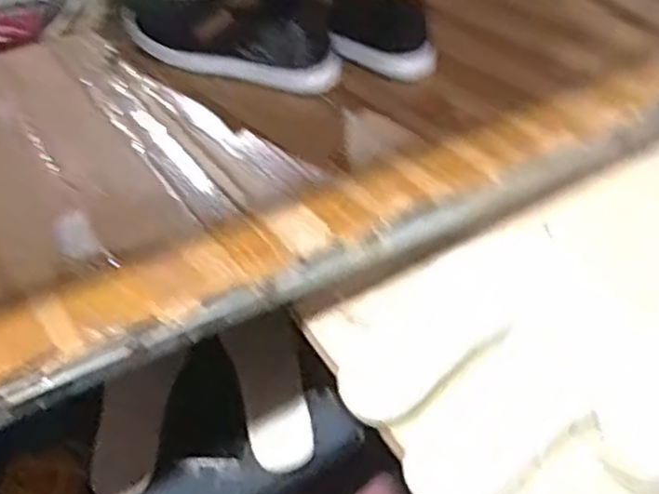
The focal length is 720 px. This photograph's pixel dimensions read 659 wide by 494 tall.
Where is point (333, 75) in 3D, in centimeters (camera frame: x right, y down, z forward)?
(0.4, -18.7, 76.9)

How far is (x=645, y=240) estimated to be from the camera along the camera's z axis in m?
0.740

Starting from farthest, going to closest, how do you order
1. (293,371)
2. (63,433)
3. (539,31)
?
(539,31)
(293,371)
(63,433)

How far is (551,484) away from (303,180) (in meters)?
0.317

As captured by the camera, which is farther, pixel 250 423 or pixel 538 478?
pixel 250 423

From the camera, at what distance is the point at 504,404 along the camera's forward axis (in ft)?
1.887

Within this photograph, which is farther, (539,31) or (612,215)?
(539,31)

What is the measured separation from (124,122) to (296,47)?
19.9cm

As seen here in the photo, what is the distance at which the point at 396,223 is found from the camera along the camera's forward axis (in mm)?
621

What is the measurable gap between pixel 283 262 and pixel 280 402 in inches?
10.93

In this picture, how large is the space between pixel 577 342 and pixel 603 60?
40.0 centimetres

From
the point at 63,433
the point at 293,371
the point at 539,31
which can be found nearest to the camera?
the point at 63,433

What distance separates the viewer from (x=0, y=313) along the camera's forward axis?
0.500 metres

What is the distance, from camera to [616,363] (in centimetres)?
59.9

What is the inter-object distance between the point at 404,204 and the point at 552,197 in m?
0.215

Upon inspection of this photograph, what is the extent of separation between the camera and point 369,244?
607 millimetres

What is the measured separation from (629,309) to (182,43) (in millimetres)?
531

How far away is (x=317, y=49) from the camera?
29.89 inches

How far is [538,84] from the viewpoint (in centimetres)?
80.5

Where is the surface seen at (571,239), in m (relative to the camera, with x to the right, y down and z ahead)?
(0.240, -0.009, 0.733)

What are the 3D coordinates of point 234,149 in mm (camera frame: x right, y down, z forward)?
(-93, -95, 681)

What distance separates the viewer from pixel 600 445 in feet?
1.817

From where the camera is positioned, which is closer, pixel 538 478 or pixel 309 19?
pixel 538 478
